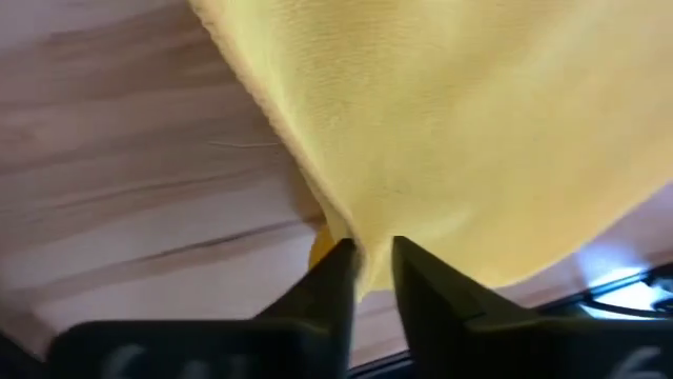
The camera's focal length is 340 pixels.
the spot at <392, 191> vs the spot at <643, 251>, which is further away
the spot at <643, 251>

the spot at <282, 62> vs the spot at <457, 226>, which is further away
the spot at <457, 226>

the spot at <463, 42> vs the spot at <529, 125>, which is further away
the spot at <529, 125>

What's the distance from my viewpoint to the spot at <211, 176>? A rough figure will do.
0.12 meters

Estimate the true distance between the spot at <643, 251> and the spot at <457, 226>. A rough figure will do.
0.18 meters

Distance from the spot at <392, 191> to the spot at <463, 42>? A rough figure will do.
0.06 meters

